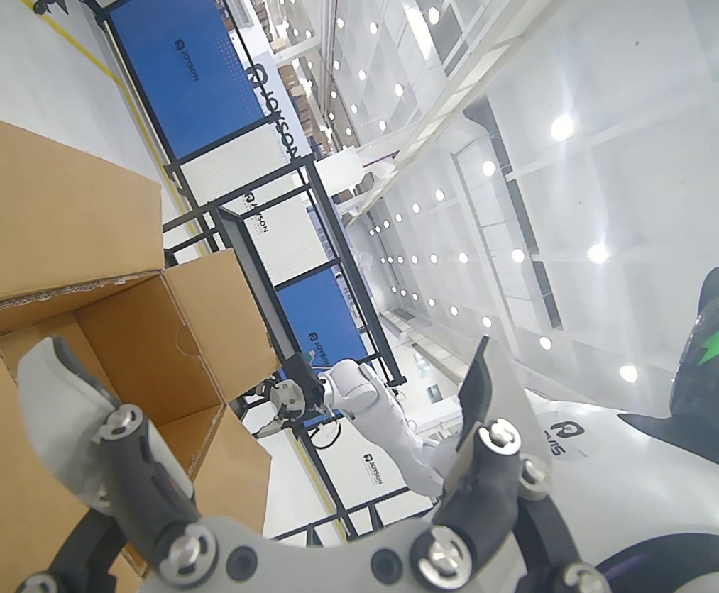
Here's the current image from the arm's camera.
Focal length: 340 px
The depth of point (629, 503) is 33 centimetres.
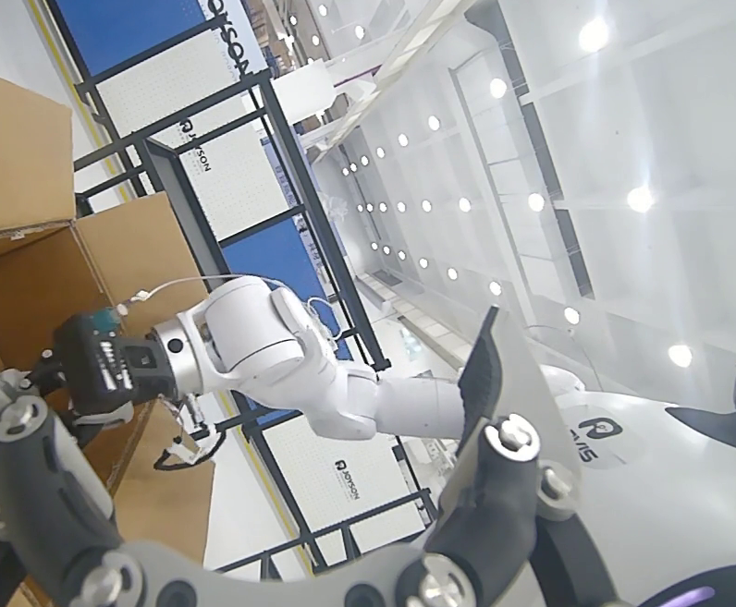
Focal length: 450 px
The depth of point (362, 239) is 671 centimetres.
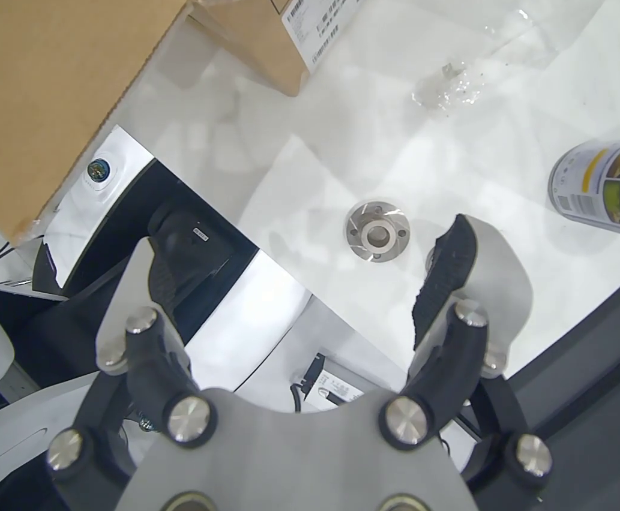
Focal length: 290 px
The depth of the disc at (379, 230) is 25 centimetres.
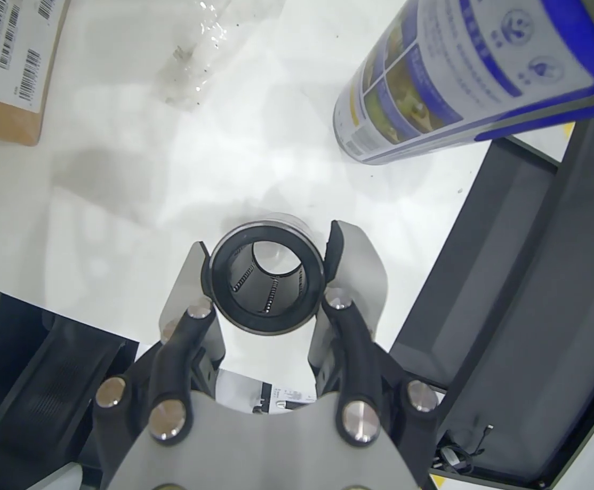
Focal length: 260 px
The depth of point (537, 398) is 50 centimetres.
